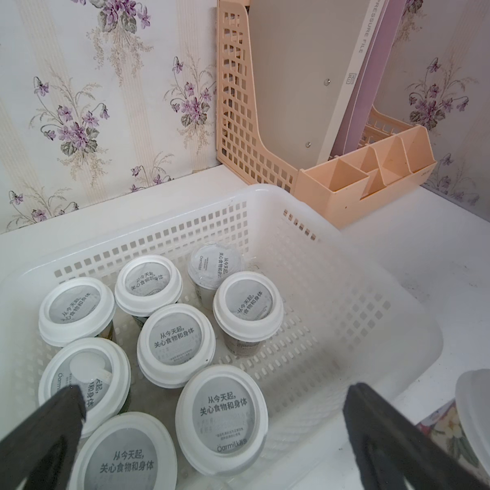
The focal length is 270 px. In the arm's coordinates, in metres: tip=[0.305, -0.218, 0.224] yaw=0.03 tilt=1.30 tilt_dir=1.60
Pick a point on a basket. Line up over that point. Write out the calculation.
Basket: at (329, 270)
Going straight down, the gripper lands at: (214, 476)
Offset right in the image ≈ 0.136 m
Offset up in the image ≈ 0.184 m
Image right, in the arm's axes = (cos(yaw), sin(yaw)) = (cos(0.03), sin(0.03)) = (1.000, 0.030)
Image up, in the arm's axes = (-sin(yaw), cos(yaw)) = (-0.030, 1.000)
Move = offset right × image right + offset up × image up = 0.136 × (1.000, 0.030) + 0.184 × (-0.030, 1.000) = (0.130, 0.188) m
New position = tip + move = (0.305, -0.218) + (0.130, 0.188) = (0.435, -0.030) m
Distance to move = √(0.130² + 0.188²) = 0.229 m
Lined up before the move (within 0.02 m)? 0.229 ≥ 0.02, so no
